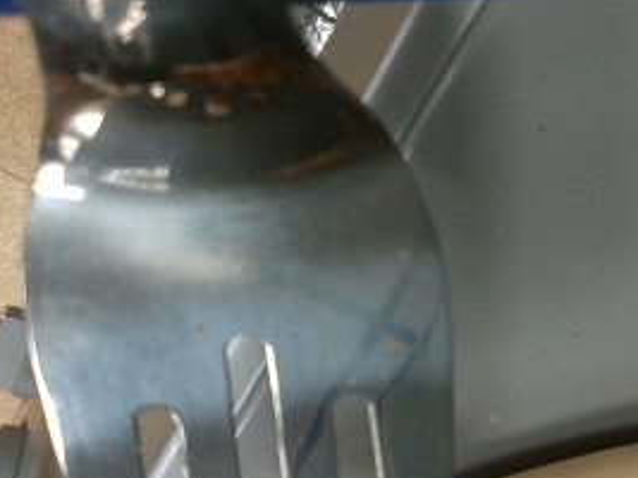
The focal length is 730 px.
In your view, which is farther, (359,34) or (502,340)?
(502,340)

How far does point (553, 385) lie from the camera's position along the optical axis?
138 mm

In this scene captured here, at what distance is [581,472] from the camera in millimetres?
131

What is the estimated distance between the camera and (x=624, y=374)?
0.137 metres

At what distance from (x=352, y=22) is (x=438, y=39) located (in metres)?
0.014

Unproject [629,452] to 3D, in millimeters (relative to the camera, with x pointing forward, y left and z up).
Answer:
(131, -56, -38)

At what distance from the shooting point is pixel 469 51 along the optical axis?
0.110 metres

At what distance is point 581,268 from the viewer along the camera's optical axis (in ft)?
0.417

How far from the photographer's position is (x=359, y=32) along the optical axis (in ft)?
0.371

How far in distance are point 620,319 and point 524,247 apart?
24 millimetres

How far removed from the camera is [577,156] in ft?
0.385

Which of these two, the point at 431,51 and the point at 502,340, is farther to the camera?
the point at 502,340

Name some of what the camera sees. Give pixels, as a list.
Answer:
- spatula [230,276]

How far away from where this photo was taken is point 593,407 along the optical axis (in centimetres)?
14.1

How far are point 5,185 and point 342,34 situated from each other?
31.8cm

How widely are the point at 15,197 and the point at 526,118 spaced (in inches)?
13.17

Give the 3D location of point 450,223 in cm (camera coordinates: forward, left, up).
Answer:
(12.3, -2.2, 0.3)

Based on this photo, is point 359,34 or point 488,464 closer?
point 359,34
